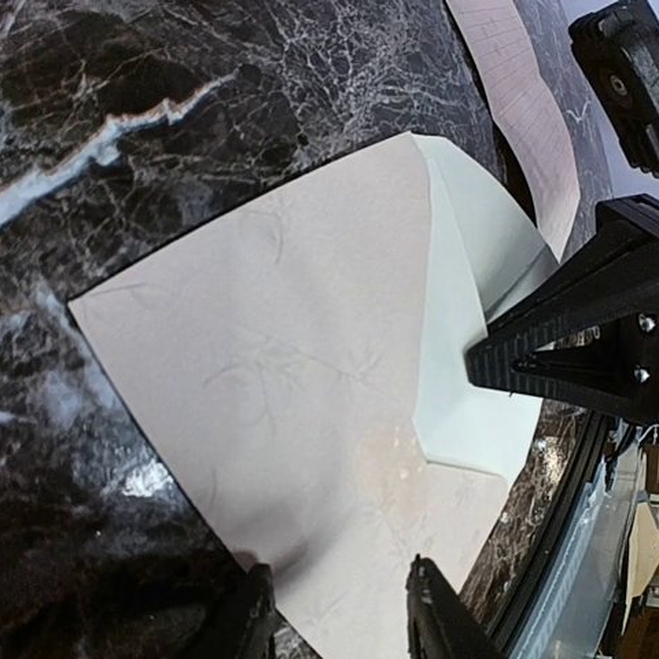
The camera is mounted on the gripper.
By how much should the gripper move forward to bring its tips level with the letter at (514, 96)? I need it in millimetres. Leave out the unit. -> 197
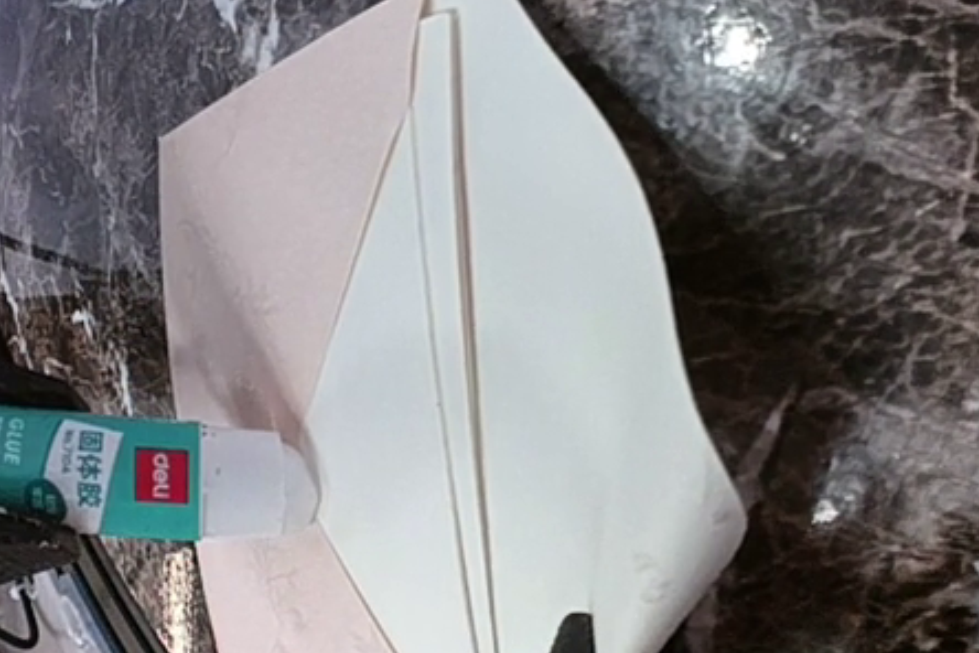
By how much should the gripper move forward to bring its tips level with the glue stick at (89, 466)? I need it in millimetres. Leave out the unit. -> 20
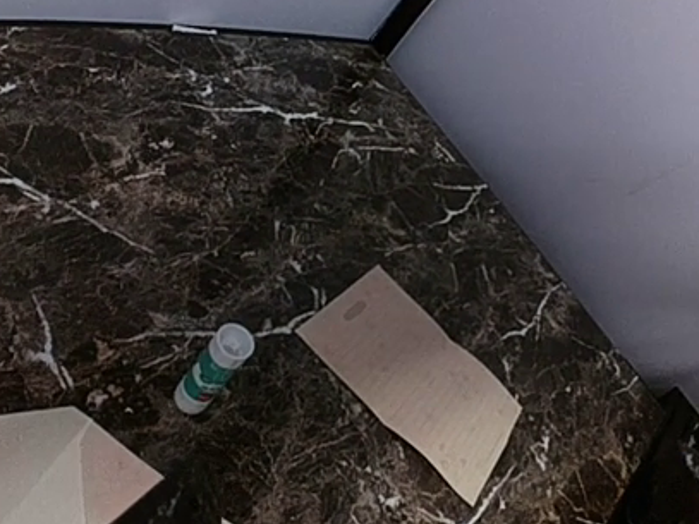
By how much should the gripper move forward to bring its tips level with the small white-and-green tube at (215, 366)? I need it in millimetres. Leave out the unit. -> 179
